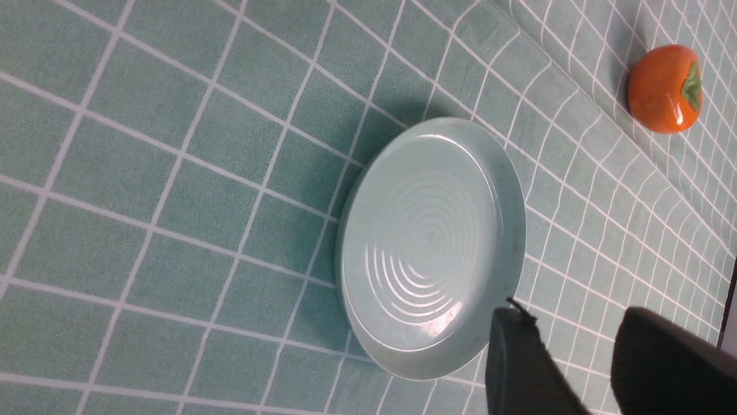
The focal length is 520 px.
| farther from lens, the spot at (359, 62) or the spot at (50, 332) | spot at (359, 62) |
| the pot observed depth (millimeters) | not in frame |
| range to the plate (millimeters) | 359 |
